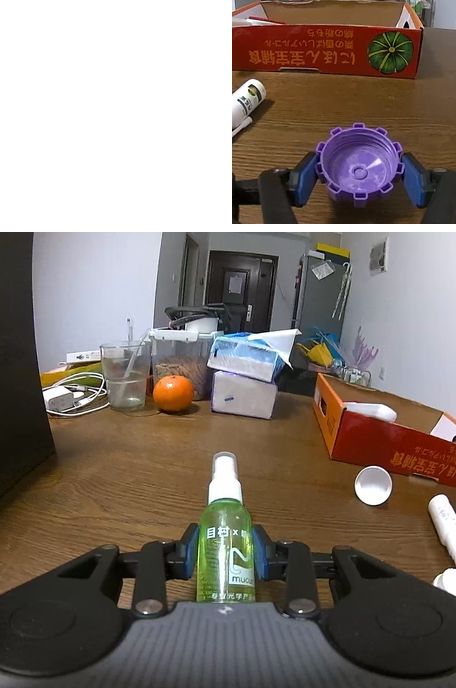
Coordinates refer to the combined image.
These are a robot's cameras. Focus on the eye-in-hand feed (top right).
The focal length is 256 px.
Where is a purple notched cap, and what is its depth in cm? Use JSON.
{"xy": [358, 164], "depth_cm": 14.6}
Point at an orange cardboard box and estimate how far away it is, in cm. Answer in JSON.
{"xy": [311, 53], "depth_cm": 34.3}
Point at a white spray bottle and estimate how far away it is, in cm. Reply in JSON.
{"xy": [236, 113], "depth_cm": 23.2}
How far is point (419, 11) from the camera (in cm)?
189.3
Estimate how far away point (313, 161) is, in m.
0.13
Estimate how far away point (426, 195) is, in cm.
9.4
